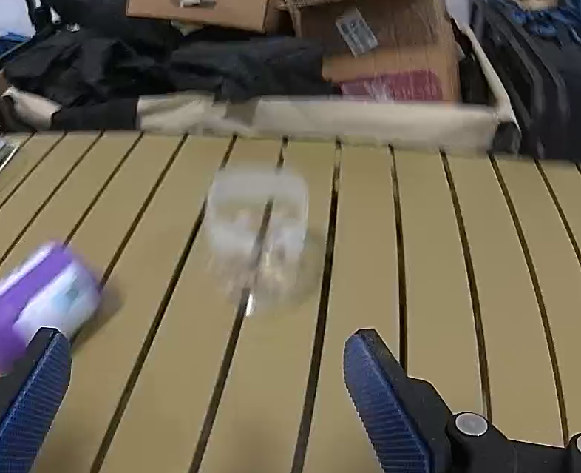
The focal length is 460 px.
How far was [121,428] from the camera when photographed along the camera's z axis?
25.3 centimetres

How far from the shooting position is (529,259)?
356 mm

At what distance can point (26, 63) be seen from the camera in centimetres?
60.8

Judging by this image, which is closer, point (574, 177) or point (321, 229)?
point (321, 229)

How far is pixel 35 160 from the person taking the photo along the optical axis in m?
0.491

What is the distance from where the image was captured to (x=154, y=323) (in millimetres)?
318

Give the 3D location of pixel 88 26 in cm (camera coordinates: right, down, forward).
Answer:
(-35.9, -38.7, 71.0)

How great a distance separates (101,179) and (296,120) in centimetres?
23.0

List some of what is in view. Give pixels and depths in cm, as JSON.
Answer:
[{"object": "bottle", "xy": [37, 301], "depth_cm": 25.8}, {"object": "cup", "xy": [260, 238], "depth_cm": 27.3}]

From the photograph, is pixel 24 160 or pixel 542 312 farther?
pixel 24 160

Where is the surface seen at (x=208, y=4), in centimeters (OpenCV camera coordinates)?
(-10.4, -32.3, 56.8)

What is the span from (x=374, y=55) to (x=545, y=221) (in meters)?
0.334

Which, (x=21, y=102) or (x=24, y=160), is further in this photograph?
(x=21, y=102)

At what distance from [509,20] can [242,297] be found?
0.617 meters

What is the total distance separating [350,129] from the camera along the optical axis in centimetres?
50.8

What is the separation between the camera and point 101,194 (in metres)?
0.434

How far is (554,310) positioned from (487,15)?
54.9 centimetres

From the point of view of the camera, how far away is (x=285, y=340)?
308 mm
